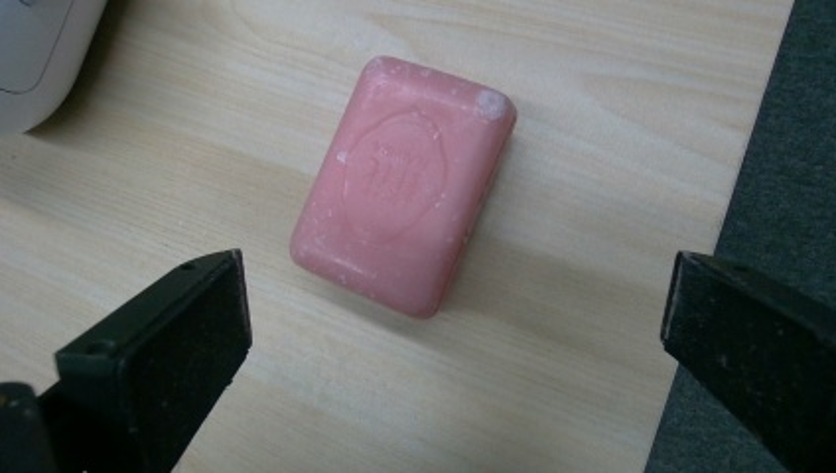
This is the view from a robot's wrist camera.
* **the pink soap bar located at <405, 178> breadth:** 51 millimetres.
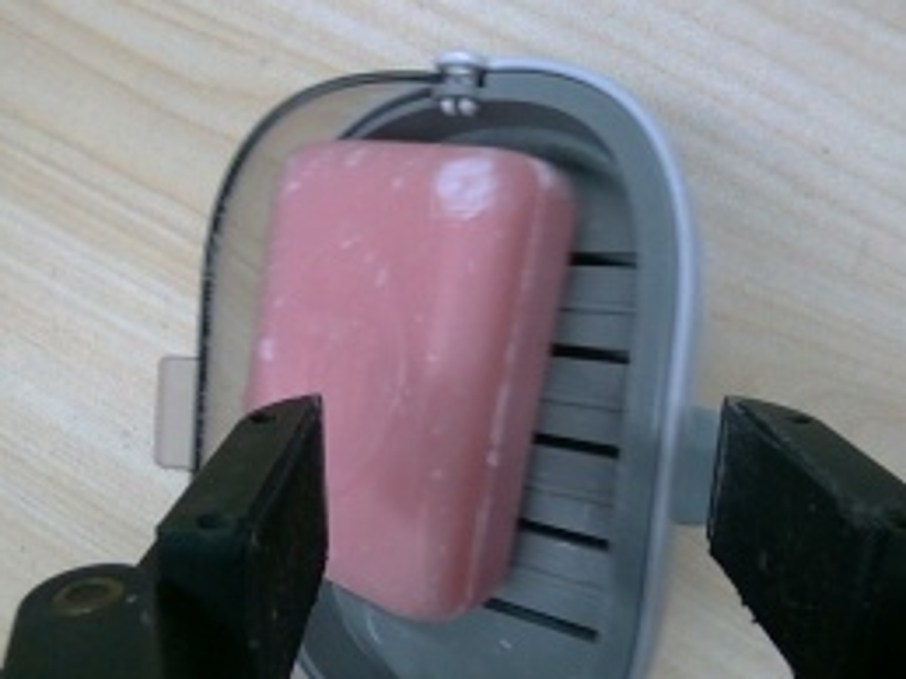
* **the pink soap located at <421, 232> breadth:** 63 millimetres.
